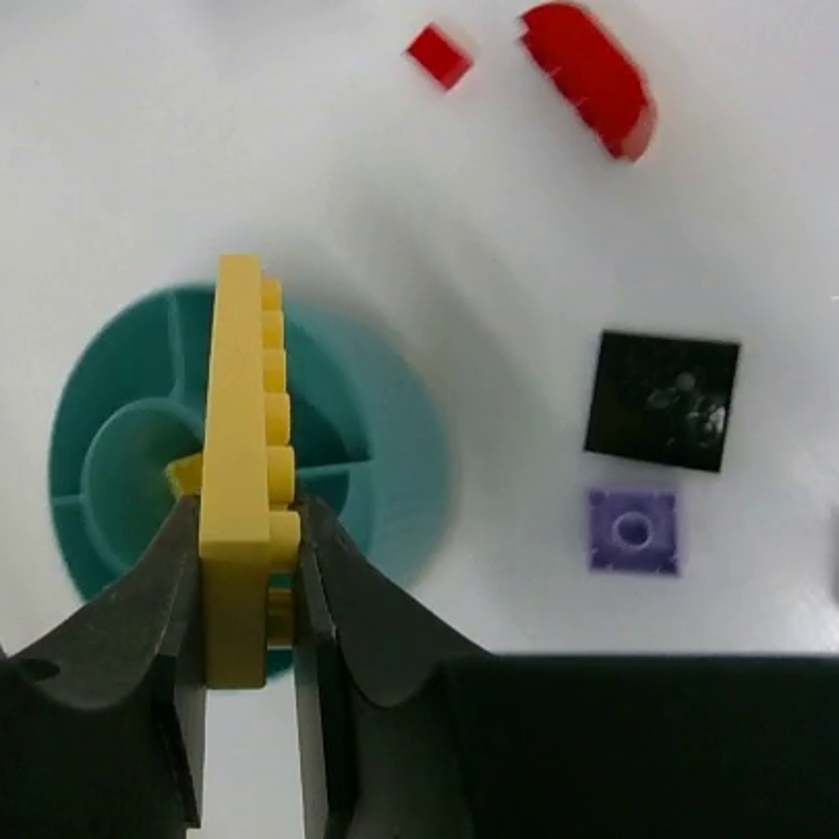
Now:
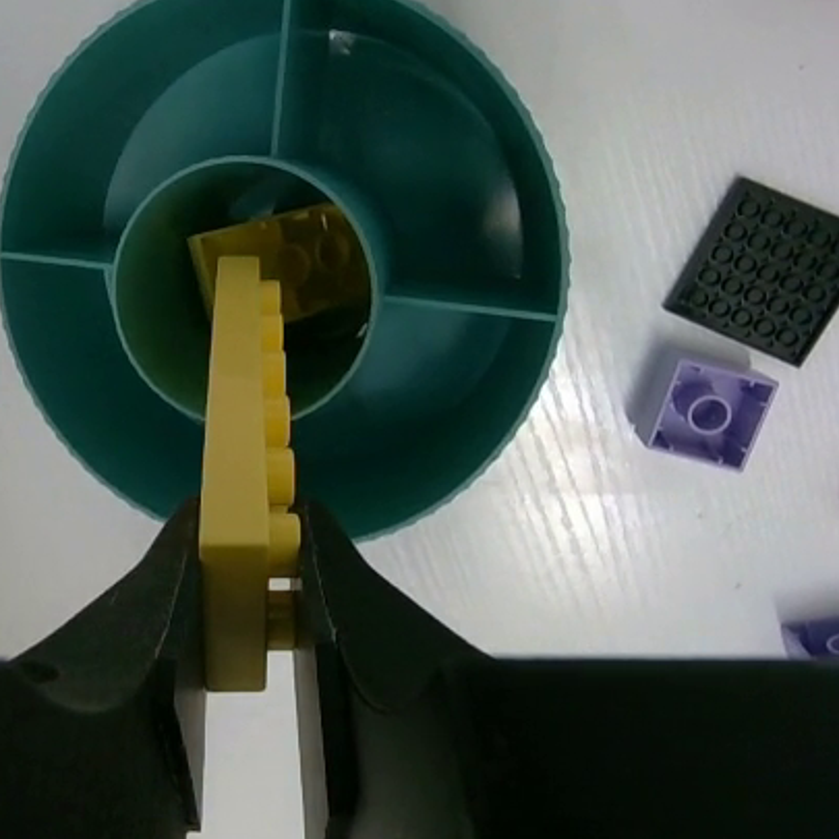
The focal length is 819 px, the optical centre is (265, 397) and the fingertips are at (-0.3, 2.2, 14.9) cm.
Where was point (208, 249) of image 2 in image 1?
[178, 475]
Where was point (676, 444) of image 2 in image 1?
[612, 563]
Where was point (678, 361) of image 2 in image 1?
[593, 491]
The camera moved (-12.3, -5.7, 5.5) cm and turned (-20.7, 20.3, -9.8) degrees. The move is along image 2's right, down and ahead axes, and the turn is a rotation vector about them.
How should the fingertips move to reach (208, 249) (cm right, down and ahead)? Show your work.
Same point in image 1: (178, 475)
Lens distortion: small
Corrected for the turn = (178, 475) rotated by (20.7, -20.3, 9.8) degrees = (-139, 116)
Disparity in x = -139 - 208 = -347 px
Pixels from centre = -139 - 265 = -404 px
Depth = (focal length × move right - pixels from centre × move ahead) / disparity = (819 × (-12.3) - (-404) × 5.5) / (-347) = (-10073.7 - (-2222)) / (-347) = -7851.7 / (-347) = 22.6 cm
Right of the camera = (x - centre x) × depth / focal length = (208 - 265) × 22.6 / 819 = -1.6 cm
Down from the camera = (y - centre y) × depth / focal length = (249 - 397) × 22.6 / 819 = -4.1 cm
From the fingertips = (right, down, depth) - fingertips = (-1.6, -4.1, 22.6) - (-0.3, 2.2, 14.9) = (-1.3, -6.3, 7.7) cm
Between the fingers? no
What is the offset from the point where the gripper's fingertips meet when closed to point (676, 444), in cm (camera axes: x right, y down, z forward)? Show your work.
Same point in image 1: (612, 563)
Lens distortion: small
Corrected for the turn = (612, 563) rotated by (20.7, -20.3, 9.8) degrees = (294, 289)
Disparity in x = 294 - 676 = -382 px
Pixels from centre = 294 - 265 = 29 px
Depth = (focal length × move right - pixels from centre × move ahead) / disparity = (819 × (-12.3) - 29 × 5.5) / (-382) = (-10073.7 - 159.5) / (-382) = -10233.2 / (-382) = 26.8 cm
Right of the camera ≈ 13.6 cm
Down from the camera ≈ 1.6 cm
From the fingertips = (right, down, depth) - fingertips = (13.6, 1.6, 26.8) - (-0.3, 2.2, 14.9) = (13.9, -0.6, 11.9) cm
Between the fingers? no
